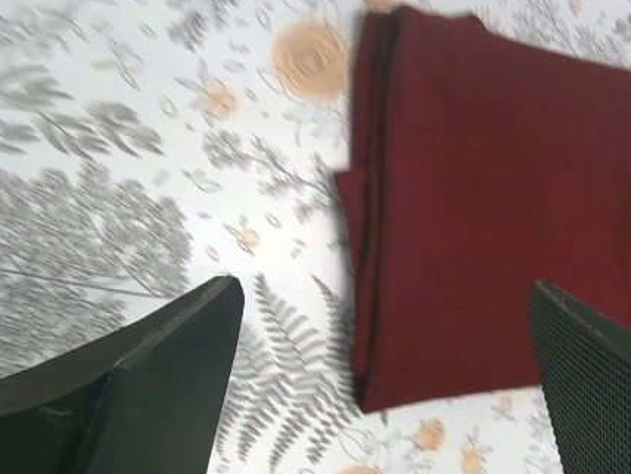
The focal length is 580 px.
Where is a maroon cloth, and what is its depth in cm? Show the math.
Position in the image: (512, 166)
Opposite edges: (483, 390), (540, 51)
Size in pixels = sqrt((540 - 483)**2 + (390 - 51)**2) = 344 px
Physical size ~ 20.2 cm
Depth = focal length * physical size / size in pixels = 580 * 20.2 / 344 = 34.1 cm
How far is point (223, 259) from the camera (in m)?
0.274
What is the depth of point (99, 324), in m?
0.250
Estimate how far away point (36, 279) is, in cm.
23.7
